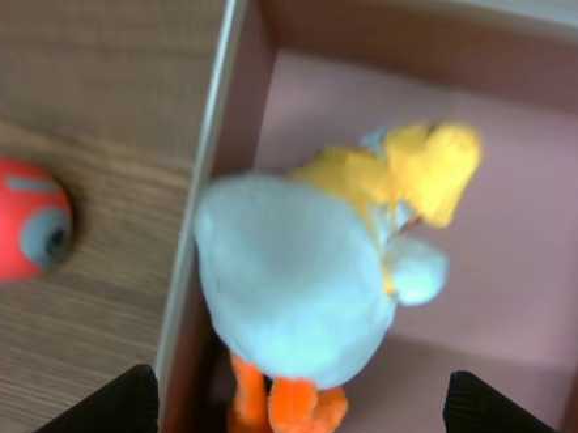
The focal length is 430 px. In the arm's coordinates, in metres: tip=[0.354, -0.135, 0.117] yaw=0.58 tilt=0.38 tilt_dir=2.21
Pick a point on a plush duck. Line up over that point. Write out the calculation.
Plush duck: at (313, 266)
Spot straight below the gripper: (304, 337)
Error right in the picture ~ 0.002 m
Error up in the picture ~ 0.021 m
Picture right, in the arm's axes = (cos(yaw), sin(yaw)) = (cos(0.58), sin(0.58)) = (0.836, 0.548)
Picture up, in the arm's axes = (-sin(yaw), cos(yaw)) = (-0.548, 0.836)
Move = error right * picture right + error up * picture up = 0.002 * (0.836, 0.548) + 0.021 * (-0.548, 0.836) = (-0.010, 0.019) m
Goal = tip + move = (0.354, -0.135) + (-0.010, 0.019) = (0.344, -0.116) m
Length of the move = sqrt((-0.010)**2 + 0.019**2) = 0.021 m
Lined up already (within 0.02 m)? 0.021 >= 0.02, so no
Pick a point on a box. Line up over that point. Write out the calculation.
Box: at (574, 311)
Spot straight below the gripper: (304, 337)
Error right in the picture ~ 0.137 m
Error up in the picture ~ -0.014 m (measured parallel to the ground, though from here the point appears above the landing spot)
Picture right, in the arm's axes = (cos(yaw), sin(yaw)) = (cos(0.58), sin(0.58)) = (0.836, 0.548)
Picture up, in the arm's axes = (-sin(yaw), cos(yaw)) = (-0.548, 0.836)
Move = error right * picture right + error up * picture up = 0.137 * (0.836, 0.548) + (-0.014) * (-0.548, 0.836) = (0.122, 0.063) m
Goal = tip + move = (0.354, -0.135) + (0.122, 0.063) = (0.476, -0.072) m
Length of the move = sqrt(0.122**2 + 0.063**2) = 0.137 m
Lined up already (within 0.02 m)? 0.137 >= 0.02, so no
